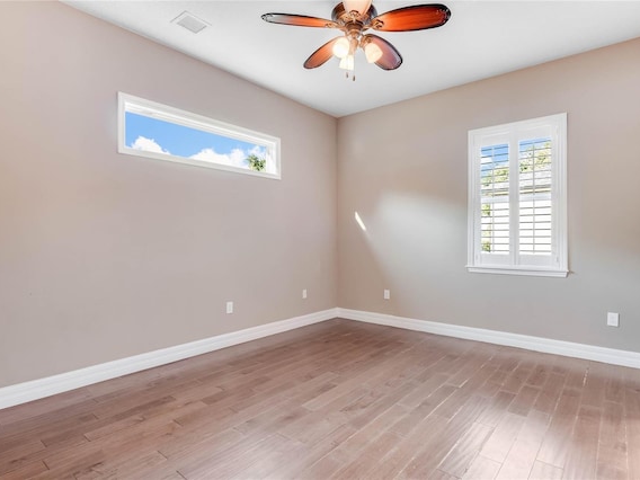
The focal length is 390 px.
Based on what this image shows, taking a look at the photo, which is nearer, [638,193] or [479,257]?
[638,193]

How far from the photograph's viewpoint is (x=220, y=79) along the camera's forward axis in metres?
4.08

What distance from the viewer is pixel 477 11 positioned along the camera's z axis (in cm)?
304

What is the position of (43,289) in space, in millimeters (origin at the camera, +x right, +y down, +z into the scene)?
(-2061, 366, 2939)

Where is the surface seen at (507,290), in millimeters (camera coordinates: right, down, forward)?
(2007, 536, 4090)

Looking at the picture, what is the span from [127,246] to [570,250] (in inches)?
162

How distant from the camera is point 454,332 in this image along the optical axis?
444 centimetres

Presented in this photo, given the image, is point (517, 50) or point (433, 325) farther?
point (433, 325)

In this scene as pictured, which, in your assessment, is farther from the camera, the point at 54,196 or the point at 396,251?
the point at 396,251

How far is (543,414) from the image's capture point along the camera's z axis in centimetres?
259

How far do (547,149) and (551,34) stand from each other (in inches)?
41.4

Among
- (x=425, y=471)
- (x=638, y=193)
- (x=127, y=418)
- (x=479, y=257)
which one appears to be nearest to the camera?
(x=425, y=471)

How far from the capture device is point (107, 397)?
2.92m

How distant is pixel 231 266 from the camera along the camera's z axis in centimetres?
422

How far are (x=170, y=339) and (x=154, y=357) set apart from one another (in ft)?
0.67

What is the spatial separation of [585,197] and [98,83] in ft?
14.6

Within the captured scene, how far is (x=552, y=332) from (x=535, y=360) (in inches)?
15.9

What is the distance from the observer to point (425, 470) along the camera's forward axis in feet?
6.67

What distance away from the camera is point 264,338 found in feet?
14.6

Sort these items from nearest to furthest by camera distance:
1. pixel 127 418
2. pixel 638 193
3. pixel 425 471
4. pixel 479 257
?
pixel 425 471, pixel 127 418, pixel 638 193, pixel 479 257

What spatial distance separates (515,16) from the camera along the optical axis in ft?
10.1

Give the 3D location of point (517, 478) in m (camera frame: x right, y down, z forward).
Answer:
(1.01, 1.22, 1.96)

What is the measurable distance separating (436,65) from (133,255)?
11.3 feet
